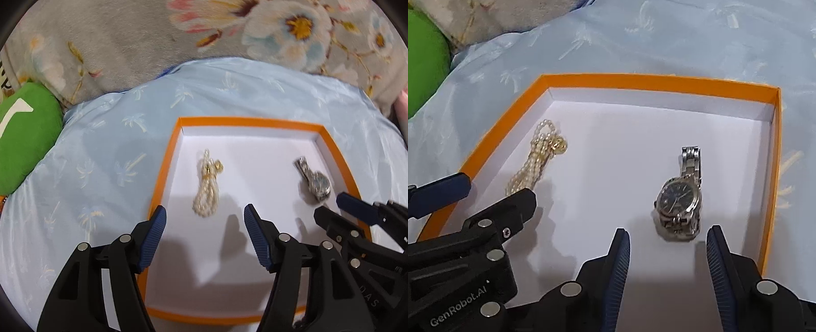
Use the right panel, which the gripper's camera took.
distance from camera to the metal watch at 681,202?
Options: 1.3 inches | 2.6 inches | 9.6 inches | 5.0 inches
5.0 inches
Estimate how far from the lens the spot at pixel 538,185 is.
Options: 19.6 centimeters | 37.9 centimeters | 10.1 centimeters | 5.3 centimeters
19.6 centimeters
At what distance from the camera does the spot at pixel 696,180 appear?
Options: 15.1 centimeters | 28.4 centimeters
15.1 centimeters
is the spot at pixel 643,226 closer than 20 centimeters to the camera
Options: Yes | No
Yes
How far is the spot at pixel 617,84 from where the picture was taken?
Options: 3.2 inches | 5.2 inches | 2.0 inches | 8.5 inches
8.5 inches
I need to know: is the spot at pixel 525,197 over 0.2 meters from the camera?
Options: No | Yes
No
